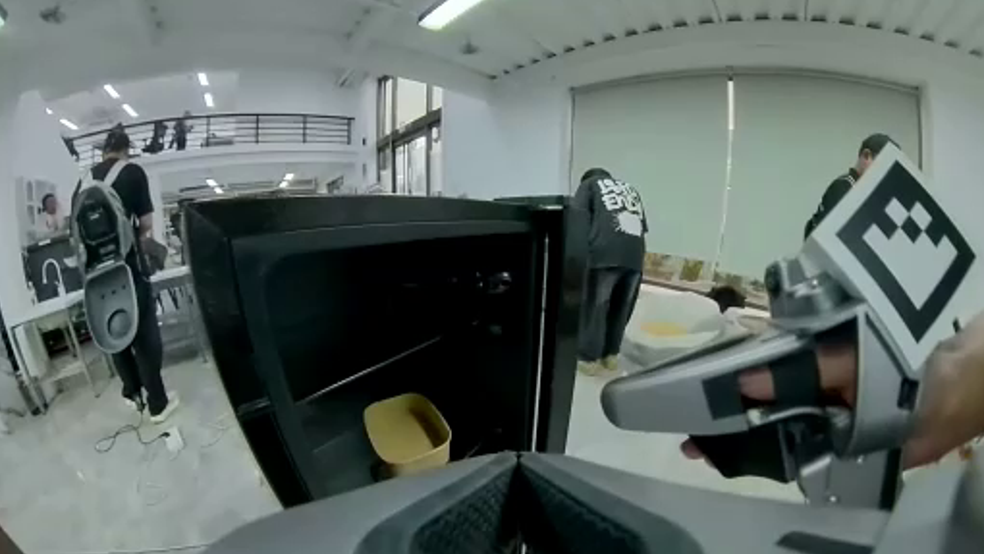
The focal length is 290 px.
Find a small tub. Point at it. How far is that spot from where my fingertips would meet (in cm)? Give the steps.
Where the fingertips would meet: at (526, 448), depth ≈ 11.0 cm
Small tub: at (408, 433), depth ≈ 46.9 cm
Ahead = object depth − fingertip depth = 46.9 − 11.0 = 35.9 cm
Right of the fingertips ≈ -17.6 cm
Down from the fingertips ≈ 15.2 cm
Total distance = √(ahead² + right² + down²) = √(35.9² + (-17.6)² + 15.2²) = 42.8 cm
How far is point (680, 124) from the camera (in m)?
2.284
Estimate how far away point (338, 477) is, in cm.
42.3
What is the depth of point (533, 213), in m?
0.358
